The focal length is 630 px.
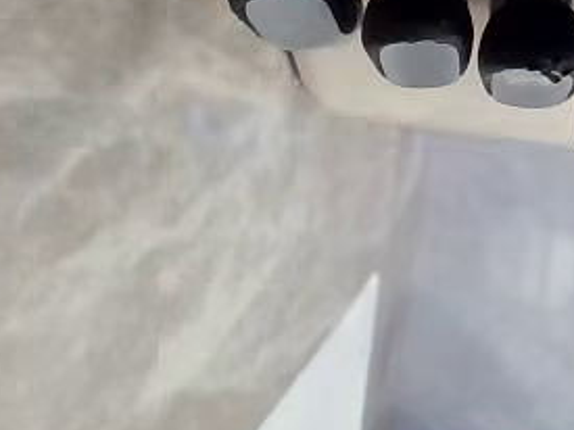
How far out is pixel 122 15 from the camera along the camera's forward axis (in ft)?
0.254

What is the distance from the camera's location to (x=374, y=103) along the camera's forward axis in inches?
5.57

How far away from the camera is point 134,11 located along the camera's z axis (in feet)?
0.261

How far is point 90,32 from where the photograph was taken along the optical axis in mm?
73

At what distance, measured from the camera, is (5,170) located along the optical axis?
6.6 cm

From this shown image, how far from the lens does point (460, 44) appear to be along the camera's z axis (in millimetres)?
89

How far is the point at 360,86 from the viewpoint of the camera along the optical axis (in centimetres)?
13.8

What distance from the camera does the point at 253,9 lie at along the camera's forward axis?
0.088 meters
